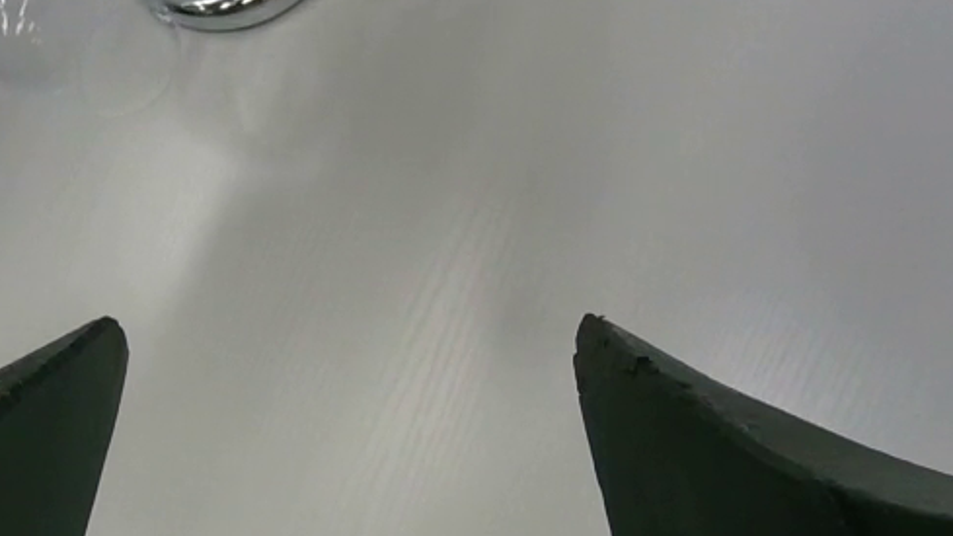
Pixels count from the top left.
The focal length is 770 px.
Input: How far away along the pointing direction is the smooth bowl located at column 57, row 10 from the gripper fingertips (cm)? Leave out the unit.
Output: 31.2
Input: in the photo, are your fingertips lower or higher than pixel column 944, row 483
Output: higher
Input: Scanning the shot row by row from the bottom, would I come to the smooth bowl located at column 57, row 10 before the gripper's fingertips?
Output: no
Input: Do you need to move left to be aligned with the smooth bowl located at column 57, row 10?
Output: yes
